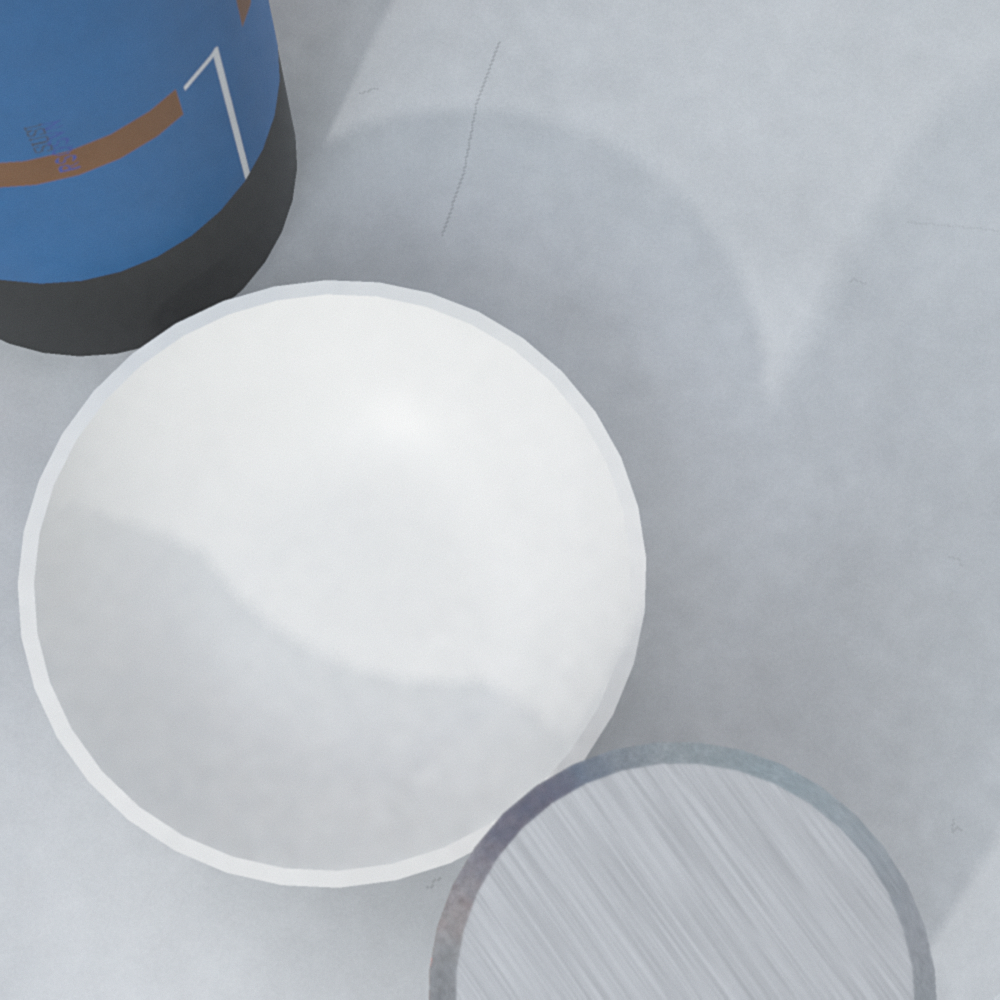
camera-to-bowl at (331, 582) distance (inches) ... 17.4
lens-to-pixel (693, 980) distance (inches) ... 12.4
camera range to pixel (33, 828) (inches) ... 17.0
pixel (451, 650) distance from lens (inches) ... 17.3
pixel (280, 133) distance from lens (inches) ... 17.5
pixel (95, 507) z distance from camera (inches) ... 16.9
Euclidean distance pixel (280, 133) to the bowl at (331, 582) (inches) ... 3.6
